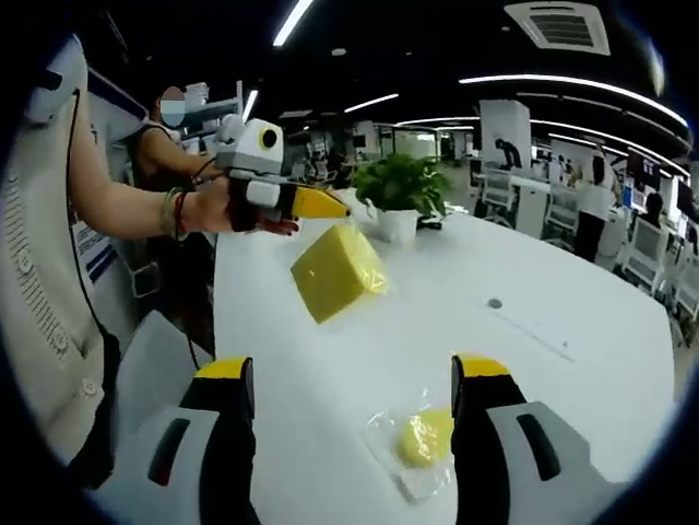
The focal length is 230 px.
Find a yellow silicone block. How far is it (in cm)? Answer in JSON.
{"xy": [341, 268], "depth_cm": 20.5}
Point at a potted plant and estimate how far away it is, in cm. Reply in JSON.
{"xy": [404, 186], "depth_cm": 69.2}
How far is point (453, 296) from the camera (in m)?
0.518
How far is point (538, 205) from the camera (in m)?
2.128
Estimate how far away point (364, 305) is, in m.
0.525
